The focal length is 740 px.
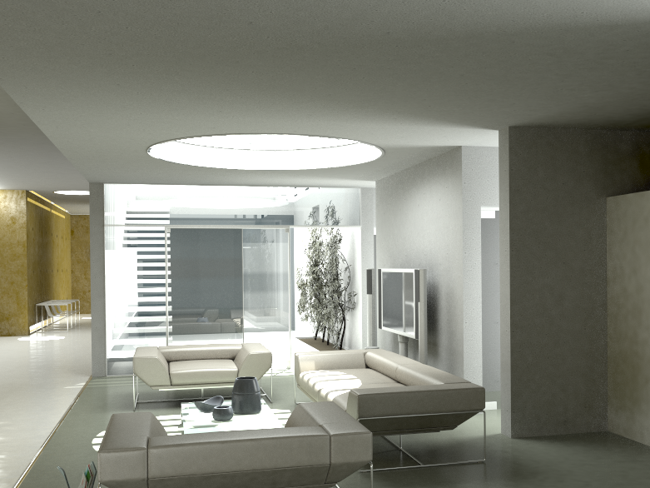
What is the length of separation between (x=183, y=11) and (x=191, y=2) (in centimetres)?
12

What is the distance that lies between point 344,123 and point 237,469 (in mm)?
3235

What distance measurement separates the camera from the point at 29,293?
678 inches

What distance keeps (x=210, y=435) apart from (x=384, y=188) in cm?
639

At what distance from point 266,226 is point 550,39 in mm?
7315

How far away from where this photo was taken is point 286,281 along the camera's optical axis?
10.9 meters

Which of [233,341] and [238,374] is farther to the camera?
[233,341]

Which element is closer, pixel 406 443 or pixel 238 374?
pixel 406 443

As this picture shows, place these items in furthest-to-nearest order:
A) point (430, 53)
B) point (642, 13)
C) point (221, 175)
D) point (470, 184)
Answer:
1. point (221, 175)
2. point (470, 184)
3. point (430, 53)
4. point (642, 13)

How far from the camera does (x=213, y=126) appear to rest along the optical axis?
6320mm

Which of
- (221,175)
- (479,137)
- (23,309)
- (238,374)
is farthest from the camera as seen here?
(23,309)

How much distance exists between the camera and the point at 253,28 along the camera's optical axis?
148 inches

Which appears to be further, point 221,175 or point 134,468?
point 221,175

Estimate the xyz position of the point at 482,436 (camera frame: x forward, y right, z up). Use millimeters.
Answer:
(6356, 1378, -1689)

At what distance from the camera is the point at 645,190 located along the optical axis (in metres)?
6.62

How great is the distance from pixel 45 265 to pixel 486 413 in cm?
1514

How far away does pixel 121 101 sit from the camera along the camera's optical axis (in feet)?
17.6

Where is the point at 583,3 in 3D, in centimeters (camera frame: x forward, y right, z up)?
(338, 118, 110)

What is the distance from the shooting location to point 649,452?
570 centimetres

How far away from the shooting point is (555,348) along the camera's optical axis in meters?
6.39

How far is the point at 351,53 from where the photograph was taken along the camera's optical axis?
418cm

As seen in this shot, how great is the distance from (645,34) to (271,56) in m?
2.01

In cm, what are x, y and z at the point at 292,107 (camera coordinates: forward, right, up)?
(557, -24, 102)
